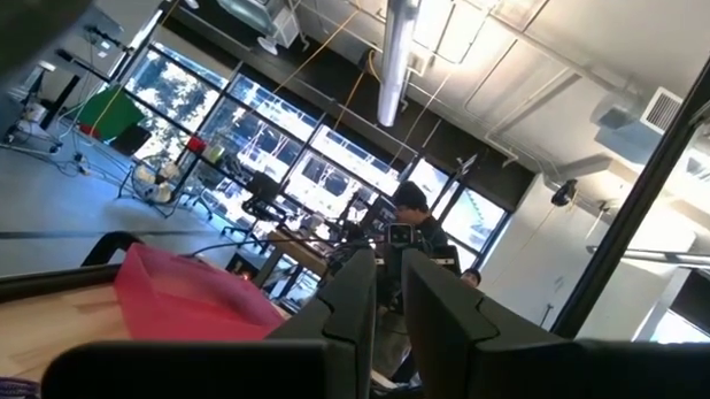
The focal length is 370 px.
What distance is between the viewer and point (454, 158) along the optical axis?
5.011m

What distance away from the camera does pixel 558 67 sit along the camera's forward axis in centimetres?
310.3

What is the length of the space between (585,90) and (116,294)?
12.131ft

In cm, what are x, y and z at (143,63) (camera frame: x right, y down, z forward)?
(-283.9, -181.6, 497.7)

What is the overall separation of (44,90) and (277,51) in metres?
2.684

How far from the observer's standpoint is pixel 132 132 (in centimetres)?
463.7

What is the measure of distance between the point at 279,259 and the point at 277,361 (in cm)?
209.9

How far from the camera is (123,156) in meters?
4.655

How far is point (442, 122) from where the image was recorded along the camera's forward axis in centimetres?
508.6

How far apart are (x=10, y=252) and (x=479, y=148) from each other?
4756 millimetres

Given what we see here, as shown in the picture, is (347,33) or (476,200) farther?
(476,200)

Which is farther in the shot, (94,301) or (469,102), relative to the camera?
(469,102)

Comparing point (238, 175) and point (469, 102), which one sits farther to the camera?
point (238, 175)

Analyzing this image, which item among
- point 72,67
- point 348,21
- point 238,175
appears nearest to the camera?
point 72,67

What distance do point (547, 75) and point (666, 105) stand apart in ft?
3.057

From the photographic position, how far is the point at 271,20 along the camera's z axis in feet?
14.953

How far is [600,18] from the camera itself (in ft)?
8.117

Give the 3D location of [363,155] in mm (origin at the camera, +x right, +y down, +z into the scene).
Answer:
(116, -579, 4967)

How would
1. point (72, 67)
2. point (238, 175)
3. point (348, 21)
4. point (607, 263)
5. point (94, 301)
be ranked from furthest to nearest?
point (238, 175) → point (348, 21) → point (72, 67) → point (607, 263) → point (94, 301)

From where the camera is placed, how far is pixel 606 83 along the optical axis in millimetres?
2821

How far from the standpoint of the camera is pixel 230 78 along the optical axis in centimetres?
504.6

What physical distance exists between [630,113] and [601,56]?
1.530ft

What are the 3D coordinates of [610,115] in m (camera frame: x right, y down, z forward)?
(1.946, -0.638, 2.806)
